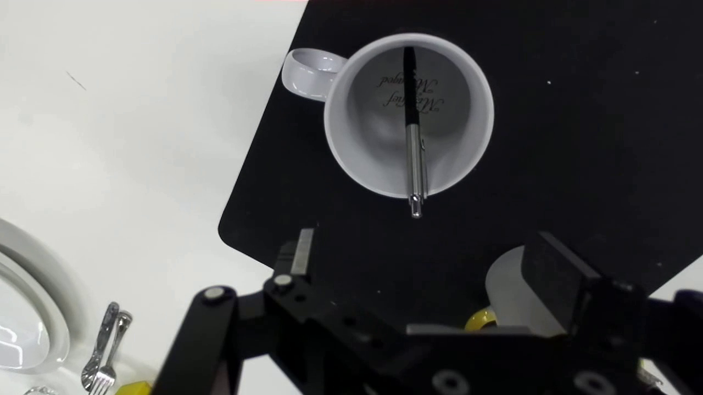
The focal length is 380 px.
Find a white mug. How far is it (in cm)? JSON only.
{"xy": [369, 139], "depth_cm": 28.1}
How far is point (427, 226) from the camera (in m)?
0.334
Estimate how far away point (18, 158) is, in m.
0.379
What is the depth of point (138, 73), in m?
0.317
